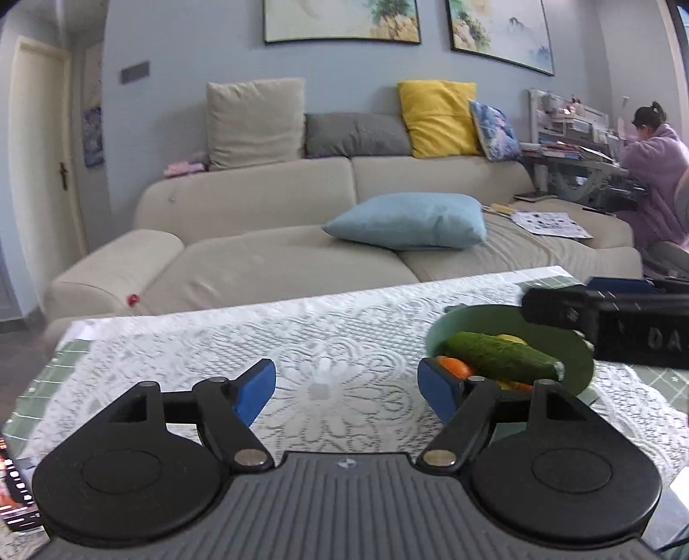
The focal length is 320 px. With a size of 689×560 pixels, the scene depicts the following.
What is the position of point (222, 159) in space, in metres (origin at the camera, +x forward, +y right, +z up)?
(1.257, -0.539, 0.563)

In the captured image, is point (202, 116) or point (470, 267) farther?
point (202, 116)

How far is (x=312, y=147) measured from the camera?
1.324 meters

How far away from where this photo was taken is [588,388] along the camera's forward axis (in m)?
0.224

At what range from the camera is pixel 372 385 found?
1.288ft

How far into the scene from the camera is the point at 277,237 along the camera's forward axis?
1029mm

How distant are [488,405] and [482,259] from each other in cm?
79.2

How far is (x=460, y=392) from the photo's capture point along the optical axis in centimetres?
10.2

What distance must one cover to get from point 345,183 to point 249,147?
17.93 inches

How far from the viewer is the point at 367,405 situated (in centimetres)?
35.8

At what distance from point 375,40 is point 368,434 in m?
1.679

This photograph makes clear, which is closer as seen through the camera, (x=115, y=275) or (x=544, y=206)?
(x=115, y=275)

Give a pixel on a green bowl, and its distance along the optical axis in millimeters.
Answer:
(578, 357), 291 millimeters

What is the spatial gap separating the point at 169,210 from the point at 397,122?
111.2cm

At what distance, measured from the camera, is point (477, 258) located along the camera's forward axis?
2.633ft

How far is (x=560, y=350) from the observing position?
32.8 centimetres

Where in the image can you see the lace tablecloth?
(327, 344)

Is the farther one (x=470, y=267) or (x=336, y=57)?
(x=336, y=57)

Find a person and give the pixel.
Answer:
(654, 181)

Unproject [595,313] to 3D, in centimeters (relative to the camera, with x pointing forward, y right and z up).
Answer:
(8.7, 8.7, -0.9)

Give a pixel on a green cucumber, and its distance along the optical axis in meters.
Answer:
[499, 356], 0.294 meters
